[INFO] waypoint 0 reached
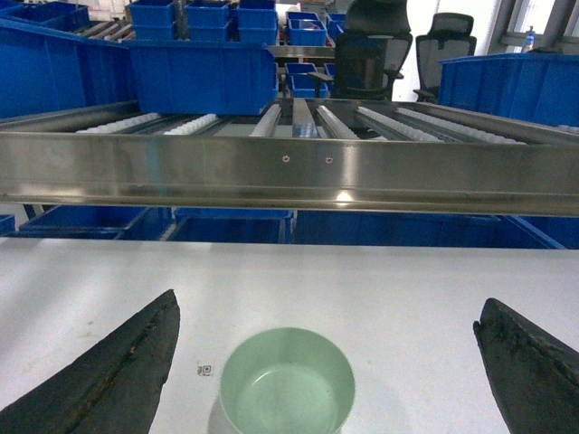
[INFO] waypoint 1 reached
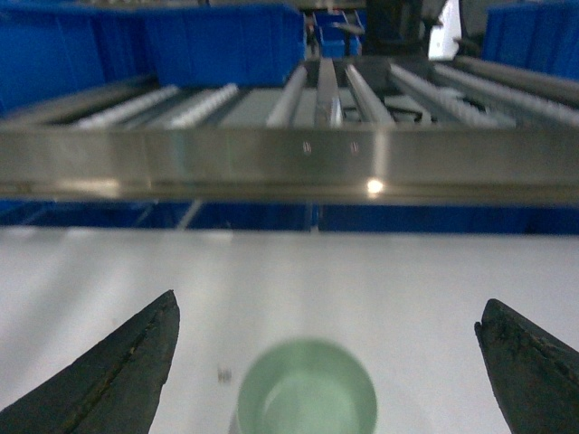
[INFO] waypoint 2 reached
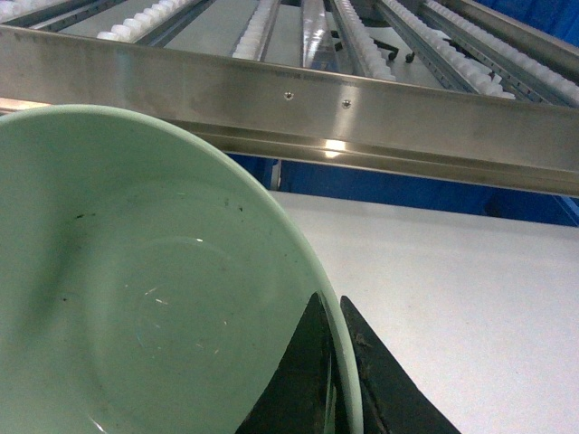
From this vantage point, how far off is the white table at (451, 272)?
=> 44.6 cm.
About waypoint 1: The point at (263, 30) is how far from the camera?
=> 84.7 cm.
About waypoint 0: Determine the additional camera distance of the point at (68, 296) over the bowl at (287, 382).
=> 10.9 cm.
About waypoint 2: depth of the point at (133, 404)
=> 11.9 cm.
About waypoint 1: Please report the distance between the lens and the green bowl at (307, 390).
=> 35.3 cm.
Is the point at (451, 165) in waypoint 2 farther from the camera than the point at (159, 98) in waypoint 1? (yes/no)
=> No.
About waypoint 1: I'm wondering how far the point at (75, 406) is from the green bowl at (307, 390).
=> 32.4 cm.
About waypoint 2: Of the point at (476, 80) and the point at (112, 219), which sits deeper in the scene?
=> The point at (476, 80).
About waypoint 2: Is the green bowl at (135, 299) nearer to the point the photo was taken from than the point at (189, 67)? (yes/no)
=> Yes.
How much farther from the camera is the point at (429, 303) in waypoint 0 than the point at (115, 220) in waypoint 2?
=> 35.9 cm.
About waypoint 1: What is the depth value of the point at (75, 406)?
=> 6.2 cm.
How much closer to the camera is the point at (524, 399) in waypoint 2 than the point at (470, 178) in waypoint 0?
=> 15.8 cm.
